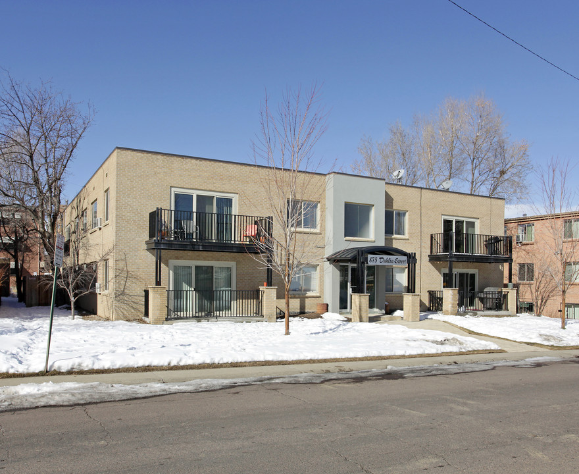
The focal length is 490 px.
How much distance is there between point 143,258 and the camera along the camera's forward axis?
19.0m

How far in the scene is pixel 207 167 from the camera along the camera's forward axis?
2019 cm

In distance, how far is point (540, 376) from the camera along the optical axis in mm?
10562

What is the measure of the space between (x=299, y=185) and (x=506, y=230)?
21432 millimetres

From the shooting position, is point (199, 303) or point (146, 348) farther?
point (199, 303)

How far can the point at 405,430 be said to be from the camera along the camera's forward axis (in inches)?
248

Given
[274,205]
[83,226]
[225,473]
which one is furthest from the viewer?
[83,226]

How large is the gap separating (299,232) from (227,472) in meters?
17.1

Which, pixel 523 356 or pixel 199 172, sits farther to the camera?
pixel 199 172

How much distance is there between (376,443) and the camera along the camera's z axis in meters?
5.77

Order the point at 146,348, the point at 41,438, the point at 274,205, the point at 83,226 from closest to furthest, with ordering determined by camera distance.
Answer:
the point at 41,438
the point at 146,348
the point at 274,205
the point at 83,226

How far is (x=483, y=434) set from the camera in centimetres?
622

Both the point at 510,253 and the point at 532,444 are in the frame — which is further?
the point at 510,253

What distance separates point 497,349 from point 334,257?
27.9 feet

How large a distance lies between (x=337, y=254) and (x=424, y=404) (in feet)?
46.4

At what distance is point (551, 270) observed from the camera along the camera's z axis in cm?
2095

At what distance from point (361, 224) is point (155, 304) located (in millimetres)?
10715

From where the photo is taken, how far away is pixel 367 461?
5.19m

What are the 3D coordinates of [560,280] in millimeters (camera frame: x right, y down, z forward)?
(11250, 1814, 20297)

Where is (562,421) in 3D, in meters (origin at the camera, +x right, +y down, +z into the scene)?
(3.85, 2.60, 6.89)

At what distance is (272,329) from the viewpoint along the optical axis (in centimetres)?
1677

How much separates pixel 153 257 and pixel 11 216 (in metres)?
19.5

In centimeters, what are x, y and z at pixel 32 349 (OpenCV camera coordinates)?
(-578, 254, 1102)
